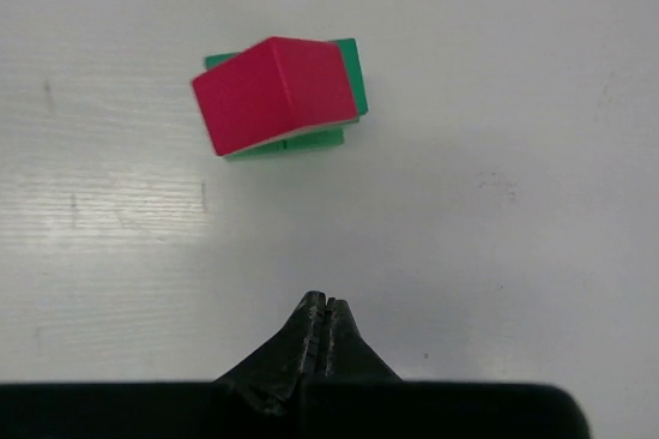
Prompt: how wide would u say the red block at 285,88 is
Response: Somewhere near 3.0 cm.

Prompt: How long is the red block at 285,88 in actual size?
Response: Approximately 5.7 cm.

